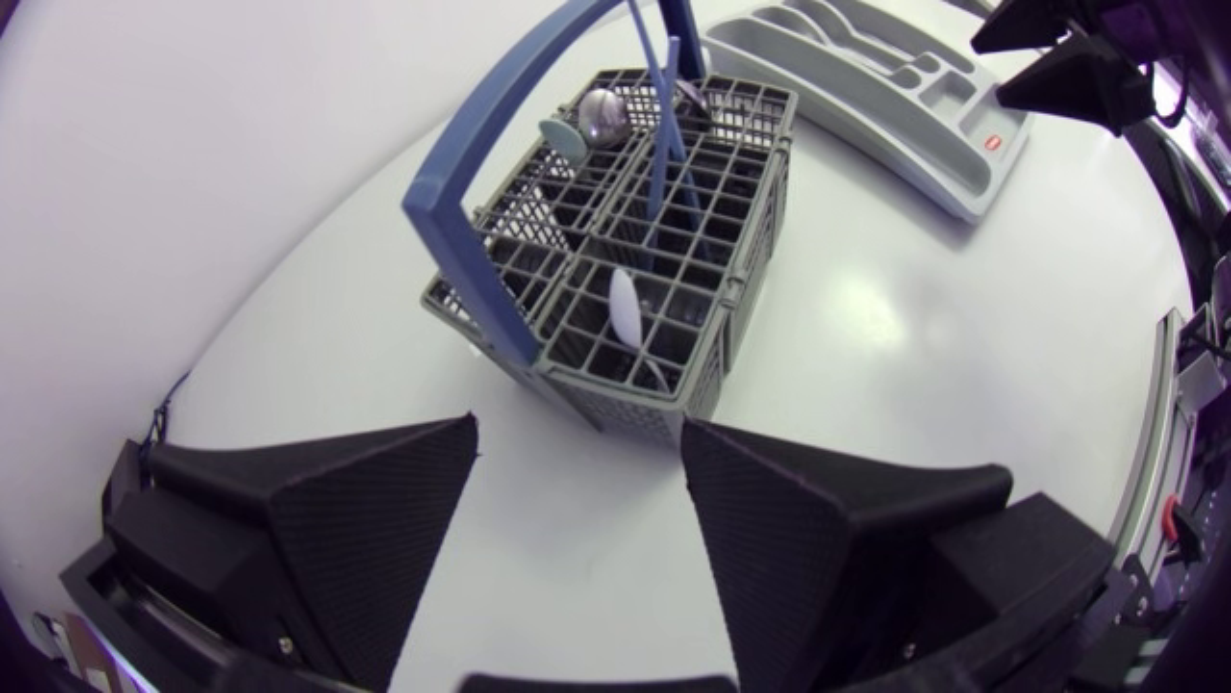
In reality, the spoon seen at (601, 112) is 2.8 centimetres wide.
